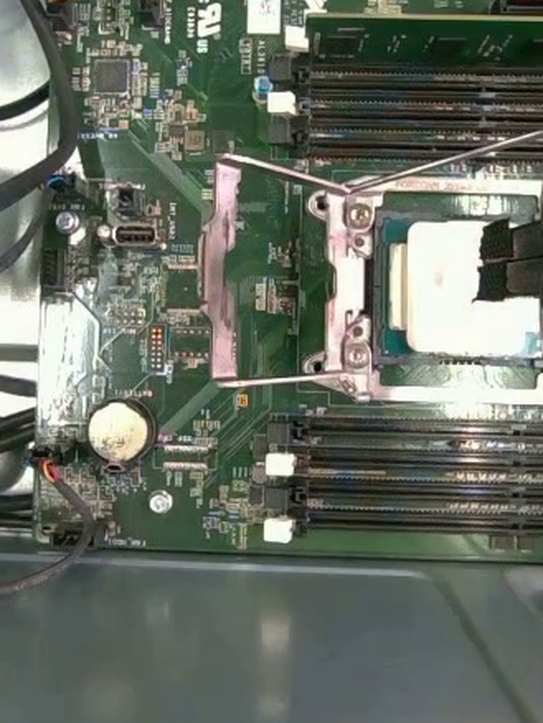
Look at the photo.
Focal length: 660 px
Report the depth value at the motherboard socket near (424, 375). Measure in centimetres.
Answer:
Approximately 22.2 centimetres.
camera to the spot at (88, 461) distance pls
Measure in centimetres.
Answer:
Its depth is about 22.7 centimetres.
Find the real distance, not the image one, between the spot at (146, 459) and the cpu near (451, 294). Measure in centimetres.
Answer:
Straight line: 11.6 centimetres.
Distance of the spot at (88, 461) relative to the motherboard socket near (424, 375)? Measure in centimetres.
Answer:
It comes to 11.8 centimetres.
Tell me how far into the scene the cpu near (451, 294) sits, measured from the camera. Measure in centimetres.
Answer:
Its depth is about 21.1 centimetres.
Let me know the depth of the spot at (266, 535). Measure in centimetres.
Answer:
I'd estimate 20.9 centimetres.
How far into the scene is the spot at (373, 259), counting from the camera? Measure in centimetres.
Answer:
It's about 21.7 centimetres away.
